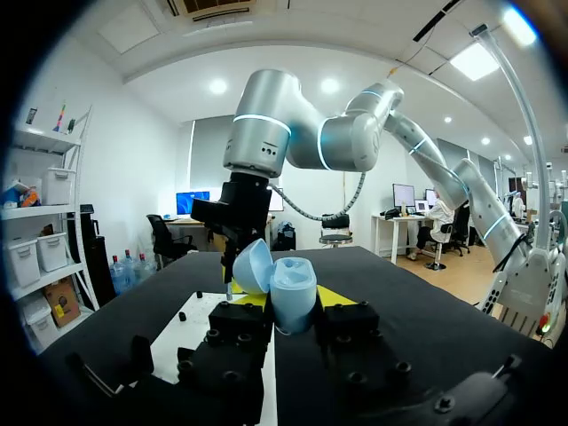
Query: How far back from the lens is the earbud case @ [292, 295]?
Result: 9 cm.
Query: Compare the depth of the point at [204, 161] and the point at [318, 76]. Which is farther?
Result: The point at [204, 161].
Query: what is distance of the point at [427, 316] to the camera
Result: 20 cm.
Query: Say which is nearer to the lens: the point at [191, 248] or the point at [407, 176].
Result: The point at [191, 248].
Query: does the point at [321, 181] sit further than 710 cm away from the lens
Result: No.
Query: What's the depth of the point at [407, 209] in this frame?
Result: 243 cm.
